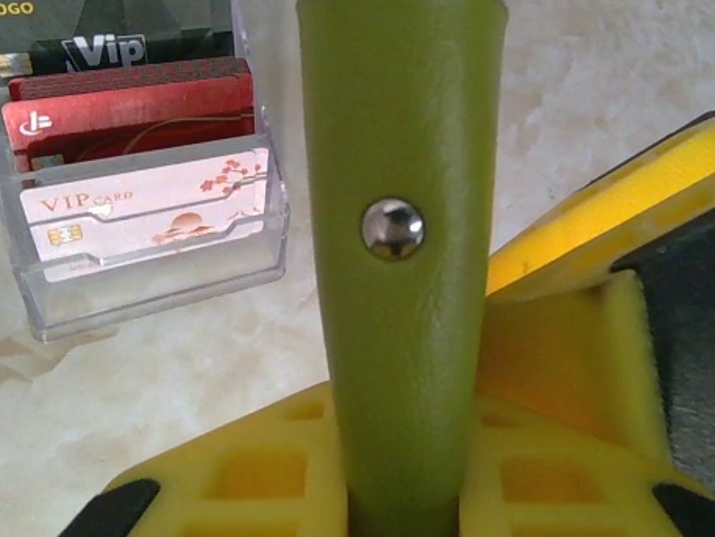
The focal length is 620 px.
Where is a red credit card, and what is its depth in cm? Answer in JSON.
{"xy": [52, 86], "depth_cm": 22.4}
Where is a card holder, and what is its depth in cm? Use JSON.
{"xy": [138, 234], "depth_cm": 25.3}
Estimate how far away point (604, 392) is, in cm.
7.3
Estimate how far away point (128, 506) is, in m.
0.06
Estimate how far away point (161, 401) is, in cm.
25.4
